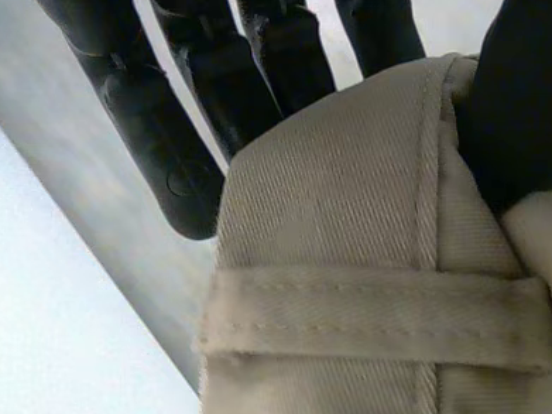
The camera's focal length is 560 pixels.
<question>Of the point at (x=156, y=290) and the point at (x=14, y=72), which has the smaller depth?
A. the point at (x=156, y=290)
B. the point at (x=14, y=72)</question>
<answer>A. the point at (x=156, y=290)</answer>
<question>Is the point at (x=19, y=106) further away from the camera than the point at (x=141, y=290)?
A. Yes
B. No</question>
<answer>A. Yes</answer>
<question>Say the depth of the point at (x=75, y=132).
A. 726 millimetres
B. 2081 millimetres
C. 1465 millimetres
D. 1031 millimetres</question>
<answer>A. 726 millimetres</answer>
<question>Measure how far the point at (x=156, y=290) and the point at (x=141, y=290) are from each other.
A. 29 millimetres
B. 18 millimetres</question>
<answer>B. 18 millimetres</answer>
